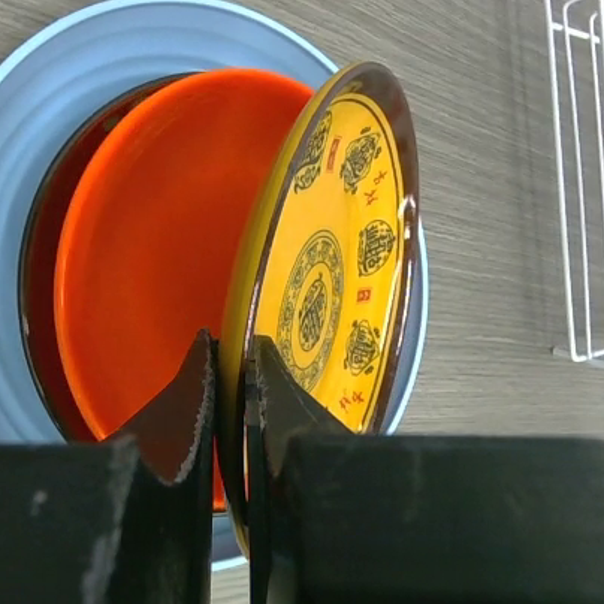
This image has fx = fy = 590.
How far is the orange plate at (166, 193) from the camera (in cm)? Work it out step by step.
Physical size ≈ 12.0 cm
Edge pixels: (86, 421), (221, 70)
Apparent size = √((221 - 86)² + (421 - 70)²) = 376 px
Depth = focal length × physical size / apparent size = 590 × 12.0 / 376 = 18.8 cm
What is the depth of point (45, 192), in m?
0.182
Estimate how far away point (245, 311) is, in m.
0.123
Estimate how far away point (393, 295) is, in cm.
23.5
